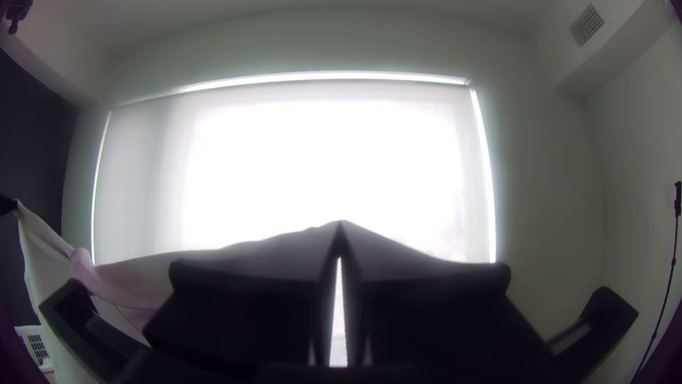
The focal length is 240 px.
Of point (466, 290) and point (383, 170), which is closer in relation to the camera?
point (466, 290)

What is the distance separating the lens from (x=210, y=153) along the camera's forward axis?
0.826 m

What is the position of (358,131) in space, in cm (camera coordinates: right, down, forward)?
(5.7, -10.7, 83.4)

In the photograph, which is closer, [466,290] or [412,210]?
[466,290]

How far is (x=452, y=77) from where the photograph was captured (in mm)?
847

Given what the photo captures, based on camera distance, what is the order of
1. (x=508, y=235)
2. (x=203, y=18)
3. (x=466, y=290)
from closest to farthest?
(x=466, y=290) < (x=508, y=235) < (x=203, y=18)

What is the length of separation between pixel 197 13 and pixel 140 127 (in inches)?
24.19

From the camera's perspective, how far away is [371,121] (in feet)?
2.756

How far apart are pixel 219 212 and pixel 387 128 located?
2.193 ft

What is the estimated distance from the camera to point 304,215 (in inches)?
30.74

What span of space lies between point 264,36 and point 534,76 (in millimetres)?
1211

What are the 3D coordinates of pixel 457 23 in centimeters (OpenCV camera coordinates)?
(53.3, -64.7, 90.2)

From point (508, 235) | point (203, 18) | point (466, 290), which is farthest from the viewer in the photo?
point (203, 18)

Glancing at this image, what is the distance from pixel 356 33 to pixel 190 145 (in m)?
0.807

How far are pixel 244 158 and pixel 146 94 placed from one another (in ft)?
2.262

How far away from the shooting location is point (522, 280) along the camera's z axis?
670mm

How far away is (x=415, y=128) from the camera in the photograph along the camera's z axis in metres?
0.834

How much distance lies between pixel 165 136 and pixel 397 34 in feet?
3.520

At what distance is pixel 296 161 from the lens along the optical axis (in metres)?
0.816

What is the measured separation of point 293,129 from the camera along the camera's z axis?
0.838 meters

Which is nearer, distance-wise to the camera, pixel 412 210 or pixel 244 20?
pixel 412 210

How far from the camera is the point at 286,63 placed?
2.865 ft

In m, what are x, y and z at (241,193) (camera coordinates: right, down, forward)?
(-0.347, 0.105, 0.796)
